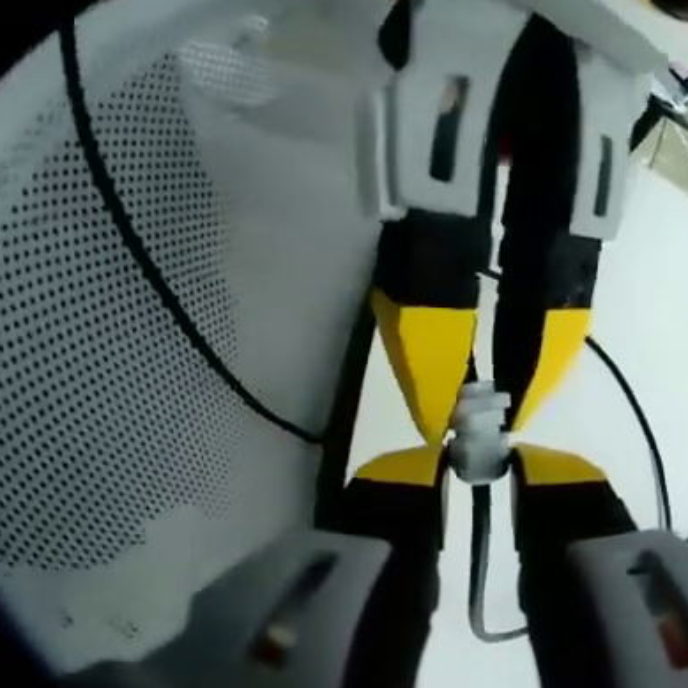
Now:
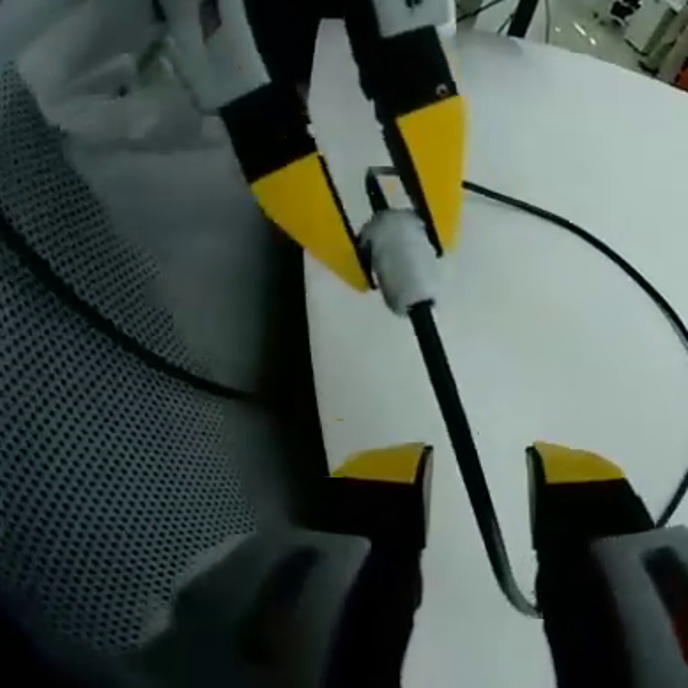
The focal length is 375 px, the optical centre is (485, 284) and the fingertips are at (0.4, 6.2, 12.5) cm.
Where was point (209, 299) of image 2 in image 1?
[283, 331]
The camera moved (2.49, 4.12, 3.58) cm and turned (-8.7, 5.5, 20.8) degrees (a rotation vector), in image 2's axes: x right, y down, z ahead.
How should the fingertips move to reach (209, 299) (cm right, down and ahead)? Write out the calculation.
Match in image 1: (283, 331)
Lens distortion: too large to triangulate
Depth by eye ≈ 18.3 cm
Right of the camera ≈ -16.8 cm
Down from the camera ≈ 0.9 cm
From the fingertips = (right, down, depth) − fingertips = (-16.8, 0.9, 18.3) − (0.4, 6.2, 12.5) = (-17.2, -5.3, 5.8) cm
If I closed now, would that point be between the fingertips? no
